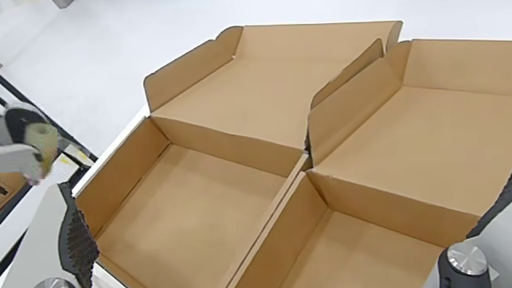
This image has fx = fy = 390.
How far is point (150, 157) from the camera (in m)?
0.61
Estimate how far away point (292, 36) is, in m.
0.64
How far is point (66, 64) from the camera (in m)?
3.00
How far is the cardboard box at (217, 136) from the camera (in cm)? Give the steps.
Actual span ≈ 45.7 cm
Edge pixels: (121, 280), (292, 26)
Span in pixels = √((292 - 121)² + (280 - 26)²) = 306 px
Distance from the camera = focal length × actual span / span in pixels = 390 × 45.7 / 306 = 58.2 cm
